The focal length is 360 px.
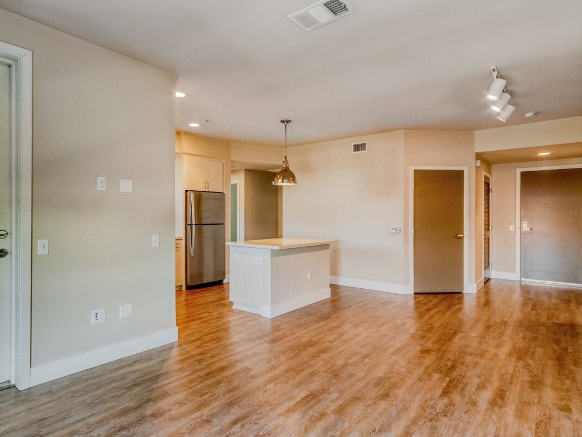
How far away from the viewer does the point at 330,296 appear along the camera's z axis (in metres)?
5.64

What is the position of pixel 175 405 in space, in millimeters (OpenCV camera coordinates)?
(-758, 1221, 2330)

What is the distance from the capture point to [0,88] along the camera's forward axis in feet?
7.88

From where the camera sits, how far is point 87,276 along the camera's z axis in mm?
2785

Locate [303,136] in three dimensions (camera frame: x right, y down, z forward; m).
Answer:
(0.19, -1.41, 6.29)

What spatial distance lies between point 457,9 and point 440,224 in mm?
4023

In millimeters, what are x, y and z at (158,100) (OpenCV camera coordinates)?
(-1243, -1101, 3293)

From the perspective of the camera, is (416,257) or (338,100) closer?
(338,100)

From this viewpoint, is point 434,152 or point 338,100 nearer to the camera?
point 338,100

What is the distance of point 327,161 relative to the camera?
674 cm

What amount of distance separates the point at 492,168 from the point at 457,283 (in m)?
2.75

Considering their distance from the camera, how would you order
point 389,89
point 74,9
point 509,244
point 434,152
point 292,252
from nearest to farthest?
point 74,9 → point 389,89 → point 292,252 → point 434,152 → point 509,244

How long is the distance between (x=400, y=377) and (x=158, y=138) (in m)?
2.89

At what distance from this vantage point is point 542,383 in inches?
114

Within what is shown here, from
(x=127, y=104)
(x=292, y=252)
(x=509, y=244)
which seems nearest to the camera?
(x=127, y=104)

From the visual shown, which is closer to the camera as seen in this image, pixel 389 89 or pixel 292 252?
pixel 389 89

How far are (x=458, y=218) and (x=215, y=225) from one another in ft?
13.1

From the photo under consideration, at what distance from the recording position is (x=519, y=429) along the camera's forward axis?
7.42ft

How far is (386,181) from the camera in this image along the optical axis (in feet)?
19.9

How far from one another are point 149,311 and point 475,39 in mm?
3530

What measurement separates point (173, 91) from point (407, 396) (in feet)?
10.6

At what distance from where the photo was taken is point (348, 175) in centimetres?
647

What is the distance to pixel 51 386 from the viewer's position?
2487 mm
